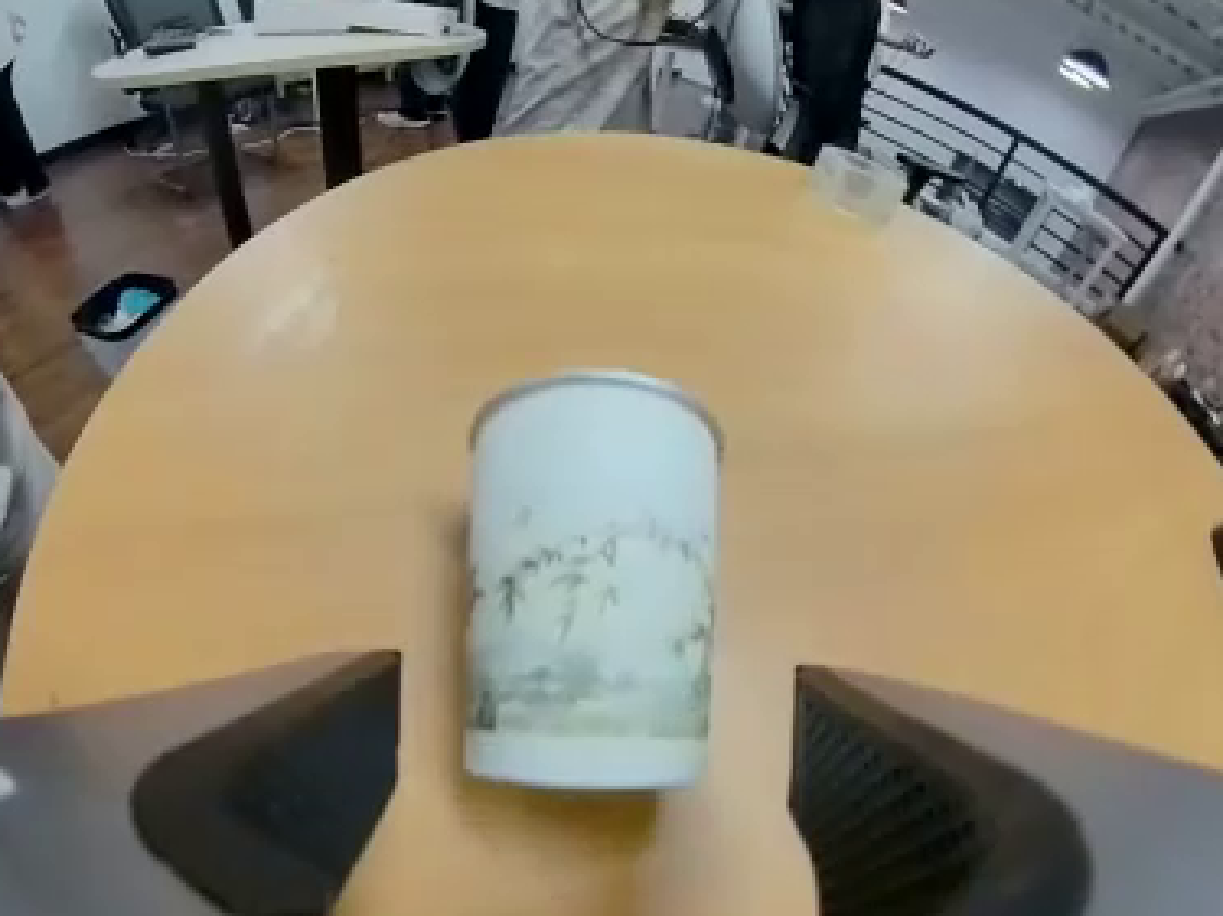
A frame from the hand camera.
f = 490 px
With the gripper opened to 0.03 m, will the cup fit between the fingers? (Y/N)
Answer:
N
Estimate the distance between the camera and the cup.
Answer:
0.101 m
